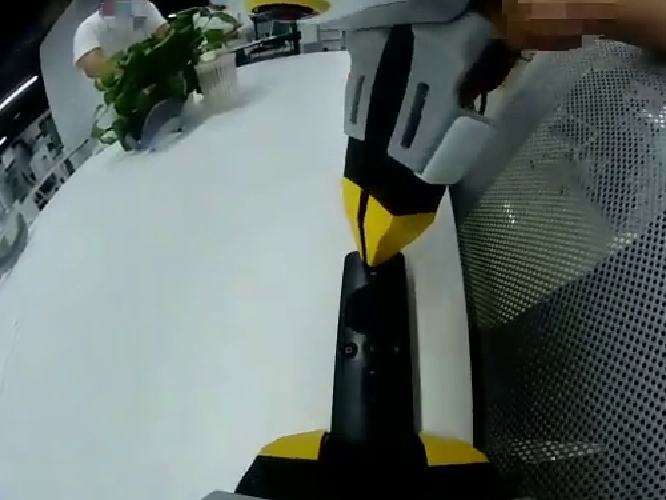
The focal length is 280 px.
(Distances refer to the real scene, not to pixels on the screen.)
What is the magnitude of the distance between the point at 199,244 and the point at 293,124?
0.246 m

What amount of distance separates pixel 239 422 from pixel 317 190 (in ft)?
0.645

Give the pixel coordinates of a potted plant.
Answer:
[160, 64]

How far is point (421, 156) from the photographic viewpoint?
9.8 centimetres

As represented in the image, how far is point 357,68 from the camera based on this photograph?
12.1 centimetres

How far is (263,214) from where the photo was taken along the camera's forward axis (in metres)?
0.239

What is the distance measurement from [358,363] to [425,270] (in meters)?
0.081

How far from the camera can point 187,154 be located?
0.382 m

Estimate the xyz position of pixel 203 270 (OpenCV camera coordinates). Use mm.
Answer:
(-102, 12, 203)

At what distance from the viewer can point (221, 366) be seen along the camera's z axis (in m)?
0.147

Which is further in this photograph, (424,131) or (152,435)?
(152,435)

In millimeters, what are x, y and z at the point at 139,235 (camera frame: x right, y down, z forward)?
(-213, -25, 255)

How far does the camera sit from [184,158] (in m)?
0.372

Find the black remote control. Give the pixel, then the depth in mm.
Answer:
[369, 392], 115 mm

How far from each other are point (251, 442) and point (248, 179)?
24.6cm

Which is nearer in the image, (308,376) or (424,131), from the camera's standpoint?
(424,131)

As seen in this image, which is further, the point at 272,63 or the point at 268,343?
the point at 272,63

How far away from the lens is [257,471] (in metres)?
0.067

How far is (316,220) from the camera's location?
0.223 m
